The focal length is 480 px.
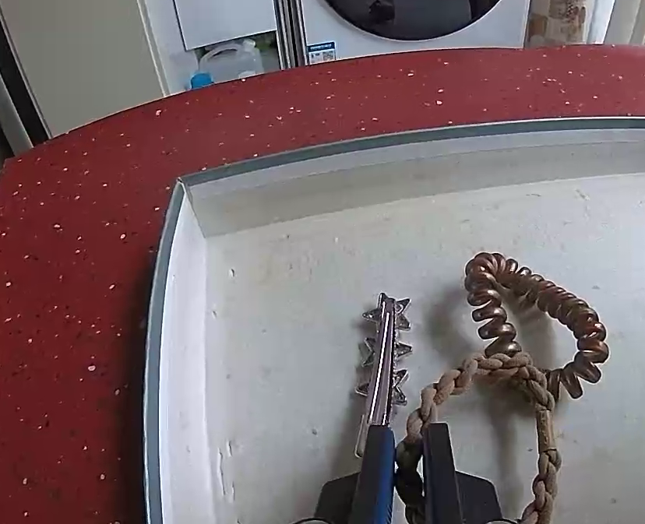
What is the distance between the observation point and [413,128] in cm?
25.9

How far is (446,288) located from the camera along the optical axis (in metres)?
0.177

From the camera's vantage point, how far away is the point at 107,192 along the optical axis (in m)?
0.262

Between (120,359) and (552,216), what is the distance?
0.195 metres

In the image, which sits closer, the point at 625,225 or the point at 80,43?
the point at 625,225

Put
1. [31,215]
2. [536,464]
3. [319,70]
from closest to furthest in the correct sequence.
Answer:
1. [536,464]
2. [31,215]
3. [319,70]

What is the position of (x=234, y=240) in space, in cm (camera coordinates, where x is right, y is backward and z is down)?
(-3.9, -21.1, -1.0)

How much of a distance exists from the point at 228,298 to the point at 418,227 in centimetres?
8.4

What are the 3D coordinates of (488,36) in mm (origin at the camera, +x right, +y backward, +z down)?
(399, -1090, -592)

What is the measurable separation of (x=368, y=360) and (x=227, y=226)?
9.1 cm

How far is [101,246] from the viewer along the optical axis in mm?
231

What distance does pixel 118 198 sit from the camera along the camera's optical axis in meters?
0.256

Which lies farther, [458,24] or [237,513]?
[458,24]

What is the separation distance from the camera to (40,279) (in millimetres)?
224

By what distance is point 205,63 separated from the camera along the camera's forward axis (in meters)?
1.091

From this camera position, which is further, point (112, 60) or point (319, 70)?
point (112, 60)

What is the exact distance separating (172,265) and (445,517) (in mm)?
129

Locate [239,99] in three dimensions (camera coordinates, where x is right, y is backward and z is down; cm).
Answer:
(-5.8, -30.7, -10.8)

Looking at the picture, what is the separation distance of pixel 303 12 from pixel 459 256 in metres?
0.998

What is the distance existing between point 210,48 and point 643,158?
1.096 m

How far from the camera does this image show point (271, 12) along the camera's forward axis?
102.7cm

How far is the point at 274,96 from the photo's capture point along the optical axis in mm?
303

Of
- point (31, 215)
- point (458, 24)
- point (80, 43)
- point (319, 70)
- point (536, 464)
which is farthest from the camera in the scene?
point (458, 24)
